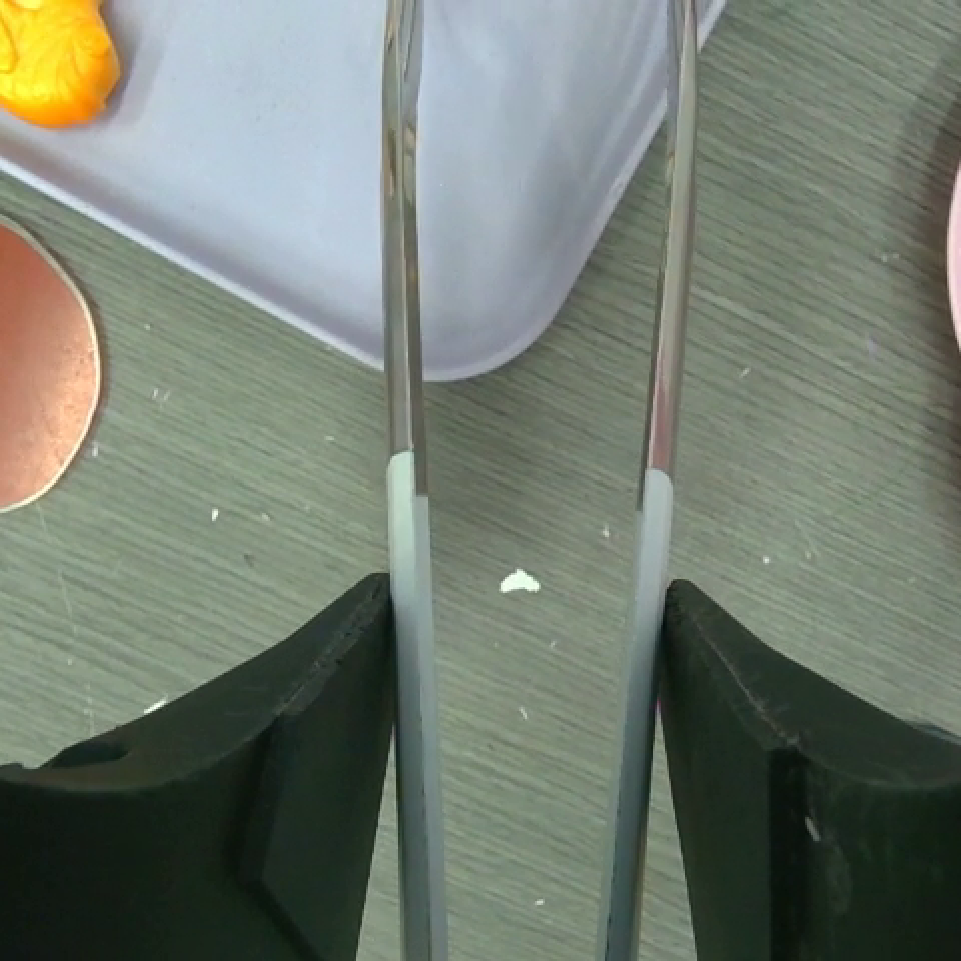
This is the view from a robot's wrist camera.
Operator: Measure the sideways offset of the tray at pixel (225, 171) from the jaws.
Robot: left by 8 centimeters
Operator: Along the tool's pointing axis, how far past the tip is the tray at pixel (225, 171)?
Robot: 12 centimeters
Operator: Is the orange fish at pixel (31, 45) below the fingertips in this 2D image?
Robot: no
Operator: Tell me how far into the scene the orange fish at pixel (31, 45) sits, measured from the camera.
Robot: 19 centimeters
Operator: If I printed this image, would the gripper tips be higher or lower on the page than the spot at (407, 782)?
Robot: higher
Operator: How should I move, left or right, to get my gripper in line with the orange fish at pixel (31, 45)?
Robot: left
